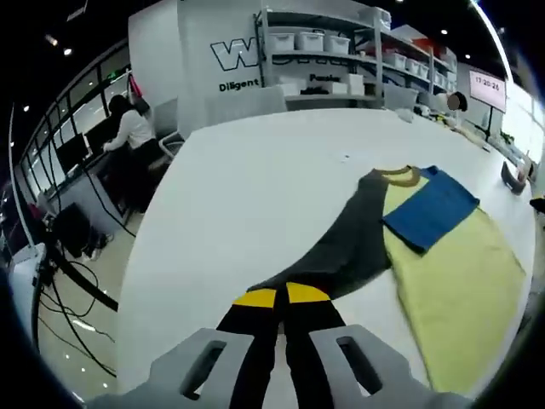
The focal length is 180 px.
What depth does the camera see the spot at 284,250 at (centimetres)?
23cm
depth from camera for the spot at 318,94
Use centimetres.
179cm
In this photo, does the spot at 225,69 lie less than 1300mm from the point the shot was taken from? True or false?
false
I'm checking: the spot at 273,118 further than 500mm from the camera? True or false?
true
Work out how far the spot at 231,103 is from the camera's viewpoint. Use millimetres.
859mm
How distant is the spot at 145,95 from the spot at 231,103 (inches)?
66in
